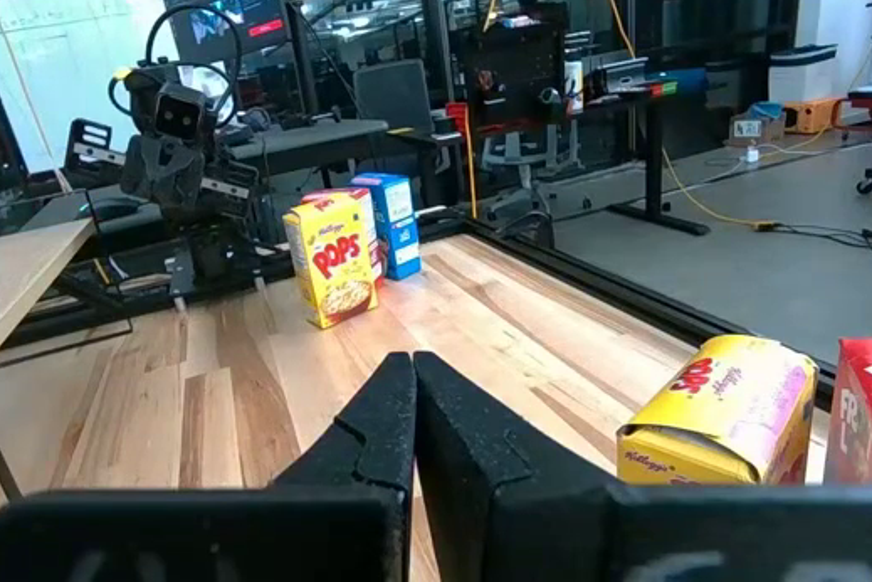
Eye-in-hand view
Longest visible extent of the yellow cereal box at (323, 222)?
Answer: 133 millimeters
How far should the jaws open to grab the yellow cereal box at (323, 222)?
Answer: 83 millimeters
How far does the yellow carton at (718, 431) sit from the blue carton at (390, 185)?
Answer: 517 millimeters
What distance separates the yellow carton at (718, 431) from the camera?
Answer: 167 millimeters
